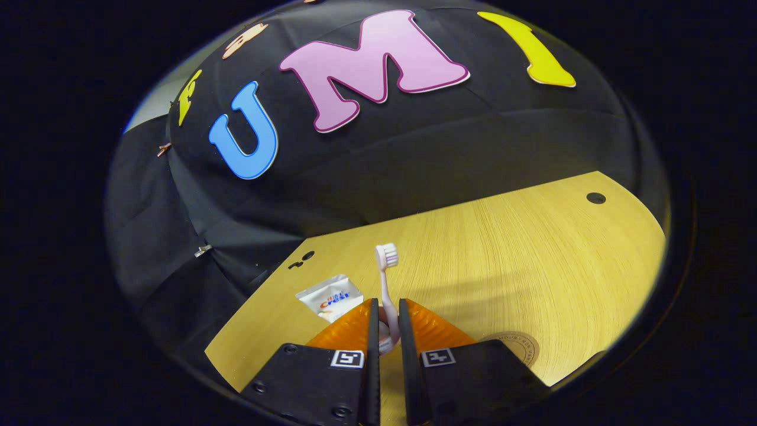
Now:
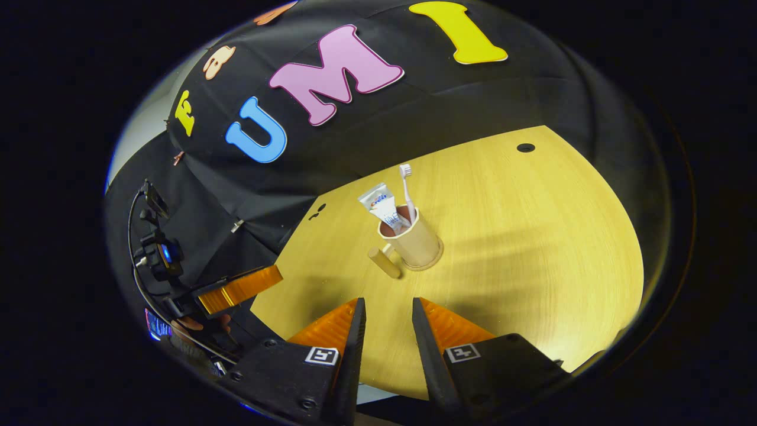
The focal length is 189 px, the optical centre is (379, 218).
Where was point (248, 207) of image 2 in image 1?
[219, 232]
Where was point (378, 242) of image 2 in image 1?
hidden
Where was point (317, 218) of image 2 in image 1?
[300, 268]
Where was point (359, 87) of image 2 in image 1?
[403, 83]
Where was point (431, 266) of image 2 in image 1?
out of view
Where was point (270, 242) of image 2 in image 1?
[239, 280]
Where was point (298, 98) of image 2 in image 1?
[310, 88]
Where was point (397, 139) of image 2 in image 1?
[437, 171]
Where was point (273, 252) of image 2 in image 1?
[242, 292]
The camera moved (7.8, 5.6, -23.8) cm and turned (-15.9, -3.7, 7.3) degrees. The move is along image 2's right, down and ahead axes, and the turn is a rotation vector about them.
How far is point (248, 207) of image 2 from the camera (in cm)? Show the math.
Match in image 1: (219, 232)
Lens distortion: too large to triangulate
Depth by eye ≈ 101.5 cm
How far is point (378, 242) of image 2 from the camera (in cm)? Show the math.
Match in image 1: hidden, so can't triangulate
Depth by eye ≈ 45.2 cm
